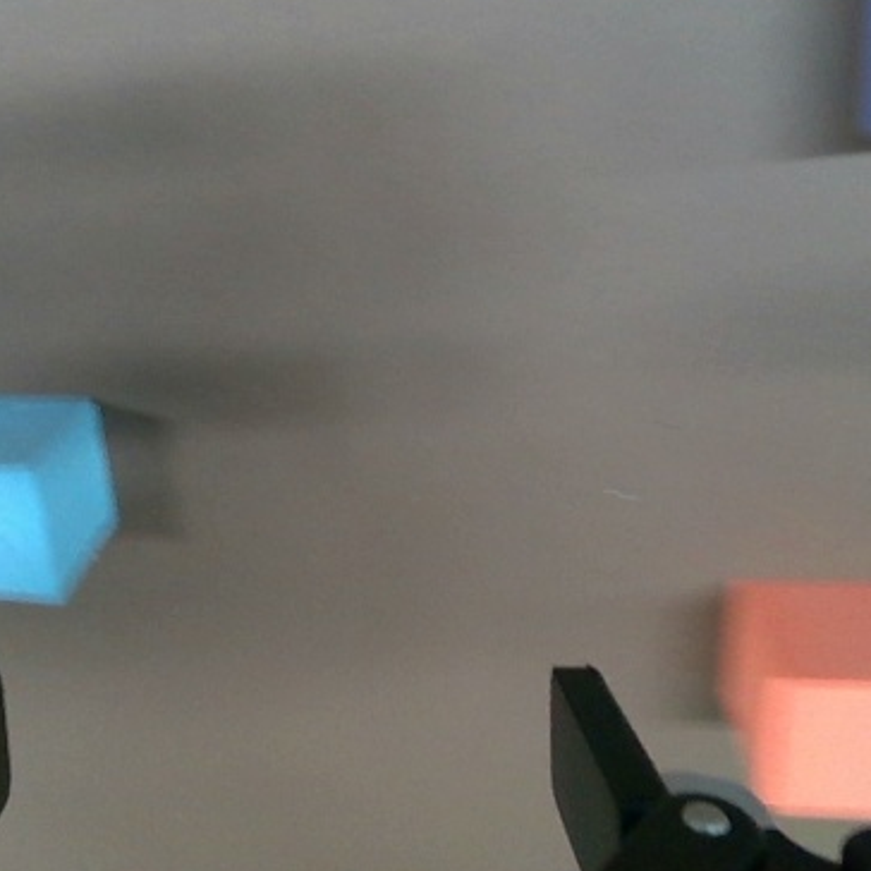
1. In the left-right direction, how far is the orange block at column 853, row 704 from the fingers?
That's 7.4 inches right.
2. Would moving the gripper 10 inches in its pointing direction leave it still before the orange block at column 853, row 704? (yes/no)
No.
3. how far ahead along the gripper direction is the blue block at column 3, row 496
Something like 6.7 inches.
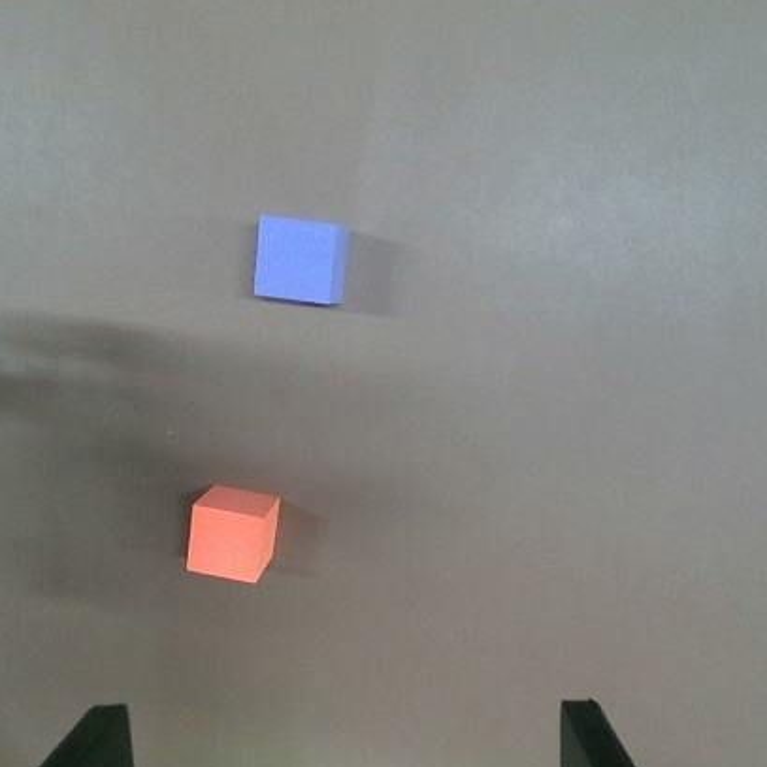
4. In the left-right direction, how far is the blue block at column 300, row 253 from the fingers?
That's 2.2 inches left.
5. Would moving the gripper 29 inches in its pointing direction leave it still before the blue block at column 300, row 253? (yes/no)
No.
